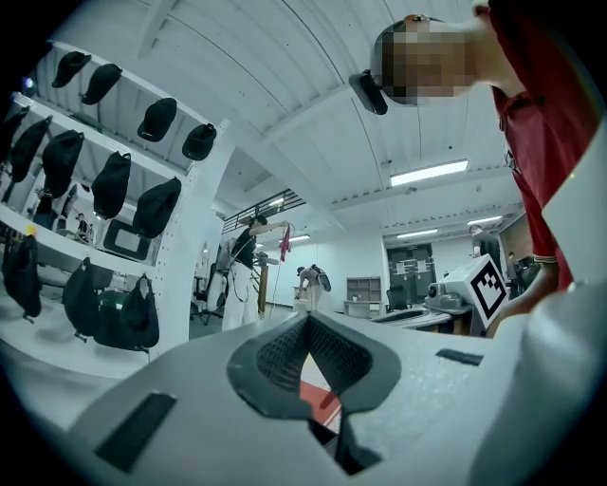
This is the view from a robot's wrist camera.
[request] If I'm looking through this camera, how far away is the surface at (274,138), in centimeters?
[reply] 154.0cm
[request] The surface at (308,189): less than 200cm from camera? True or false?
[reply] false
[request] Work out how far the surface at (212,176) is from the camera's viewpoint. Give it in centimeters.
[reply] 104.4cm
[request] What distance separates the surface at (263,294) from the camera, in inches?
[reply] 139.6in
